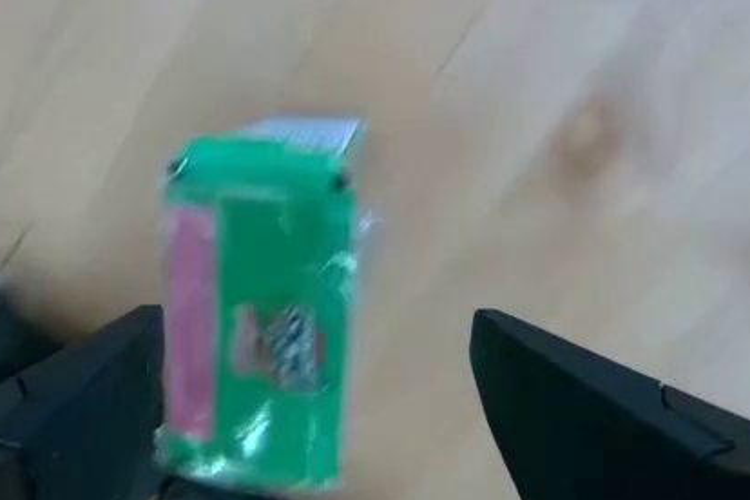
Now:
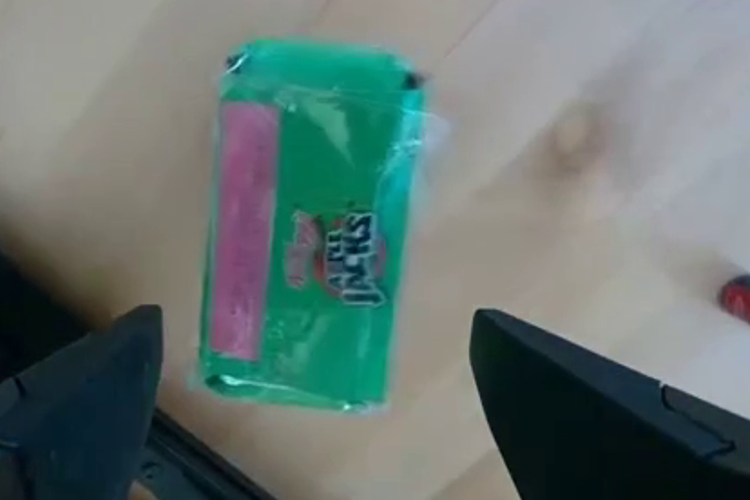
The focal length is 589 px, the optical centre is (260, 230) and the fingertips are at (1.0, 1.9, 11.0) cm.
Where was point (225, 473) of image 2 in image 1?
out of view
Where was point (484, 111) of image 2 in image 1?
[486, 123]
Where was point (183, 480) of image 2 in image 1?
out of view
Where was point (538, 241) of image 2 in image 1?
[570, 244]
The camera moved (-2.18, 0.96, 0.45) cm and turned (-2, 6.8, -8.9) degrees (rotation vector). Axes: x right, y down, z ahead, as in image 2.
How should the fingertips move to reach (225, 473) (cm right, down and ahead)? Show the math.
In image 1: out of view, so can't triangulate
Estimated depth ≈ 27.3 cm
Right of the camera = (x - centre x) * depth / focal length = (225 - 260) * 27.3 / 589 = -1.6 cm
Down from the camera = (y - centre y) * depth / focal length = (473 - 230) * 27.3 / 589 = 11.3 cm
From the fingertips = (right, down, depth) - fingertips = (-1.6, 11.3, 27.3) - (1.0, 1.9, 11.0) = (-2.6, 9.4, 16.3) cm
Between the fingers? no
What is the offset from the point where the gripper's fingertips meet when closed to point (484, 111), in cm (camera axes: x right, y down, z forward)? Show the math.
In image 1: (486, 123)
Lens distortion: small
With the camera's turn undone = (486, 123) rotated by (2, -6.8, 8.9) degrees = (425, 136)
Shift in x = 425 - 484 = -59 px
Pixels from centre = 425 - 260 = 165 px
Depth = (focal length * move right - pixels from centre * move ahead) / shift = (589 * (-2.18) - 165 * 0.45) / (-59) = (-1284.02 - 74.25) / (-59) = -1358.27 / (-59) = 23.0 cm
Right of the camera = (x - centre x) * depth / focal length = (484 - 260) * 23.0 / 589 = 8.7 cm
Down from the camera = (y - centre y) * depth / focal length = (111 - 230) * 23.0 / 589 = -4.6 cm
From the fingertips = (right, down, depth) - fingertips = (8.7, -4.6, 23.0) - (1.0, 1.9, 11.0) = (7.7, -6.5, 12.0) cm
Between the fingers? no
